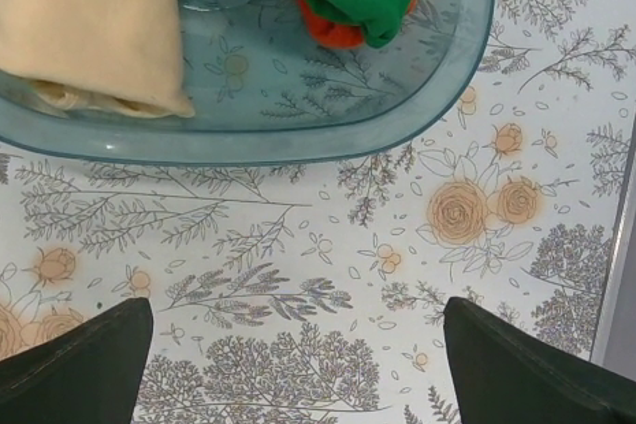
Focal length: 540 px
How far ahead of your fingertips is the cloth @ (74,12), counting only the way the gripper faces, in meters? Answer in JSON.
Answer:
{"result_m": 0.136}
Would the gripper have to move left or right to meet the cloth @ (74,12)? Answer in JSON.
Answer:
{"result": "left"}
